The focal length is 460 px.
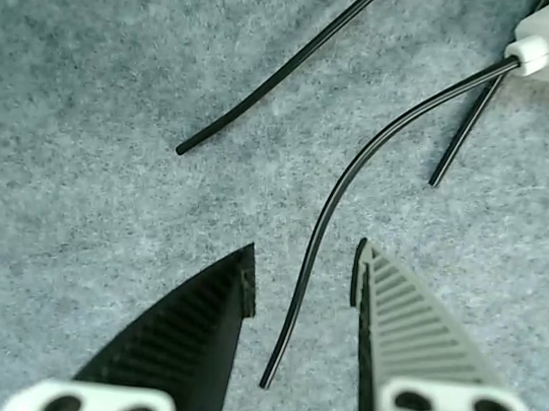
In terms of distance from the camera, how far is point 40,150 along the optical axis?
0.167m

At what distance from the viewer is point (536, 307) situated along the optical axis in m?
0.185

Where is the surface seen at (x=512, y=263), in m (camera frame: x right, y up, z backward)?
(0.091, -0.022, -0.176)

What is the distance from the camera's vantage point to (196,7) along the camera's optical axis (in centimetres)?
14.5

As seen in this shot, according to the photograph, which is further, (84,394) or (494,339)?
(494,339)

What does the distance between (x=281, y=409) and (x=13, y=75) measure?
176 millimetres

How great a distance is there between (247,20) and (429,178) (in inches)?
3.29

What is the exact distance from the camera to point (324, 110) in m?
0.156

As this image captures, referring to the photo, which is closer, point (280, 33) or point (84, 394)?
point (84, 394)

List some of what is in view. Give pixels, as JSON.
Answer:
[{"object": "loose black cord", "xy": [338, 191]}]

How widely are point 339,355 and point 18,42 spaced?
17.0cm

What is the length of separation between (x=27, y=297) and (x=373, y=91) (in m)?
0.162

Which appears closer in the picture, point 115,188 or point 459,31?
point 459,31

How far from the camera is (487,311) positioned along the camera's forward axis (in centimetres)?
18.6

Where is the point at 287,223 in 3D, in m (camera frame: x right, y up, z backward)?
(0.005, -0.007, -0.175)

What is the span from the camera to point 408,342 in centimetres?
9.2

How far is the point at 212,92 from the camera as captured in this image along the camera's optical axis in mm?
155

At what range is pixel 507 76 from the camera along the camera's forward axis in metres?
0.150
